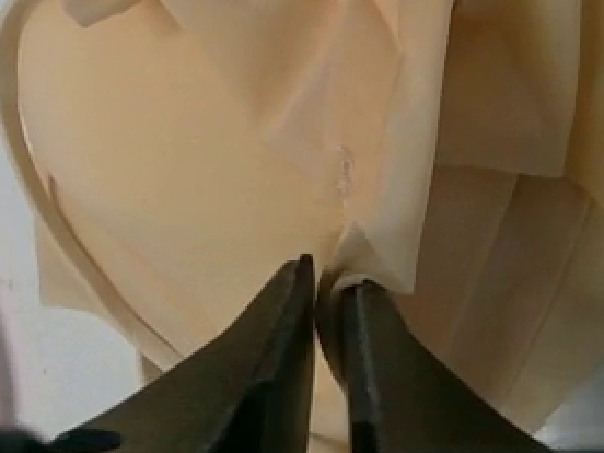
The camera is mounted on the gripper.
Could you estimate how far the point at (195,401) is from the camera? Report lengths in inches.
Answer:
3 inches
Who's closer to the camera, the point at (561,375) or the point at (75,451)?
Answer:
the point at (75,451)
closer to camera: the point at (88,324) or the point at (217,215)?
Answer:
the point at (217,215)
Where along the depth axis is the point at (543,276), counting from the camera? Report lengths in inches.
Answer:
6 inches
Is the point at (395,215) more than 2 inches from where the picture was taken?
Answer:
yes
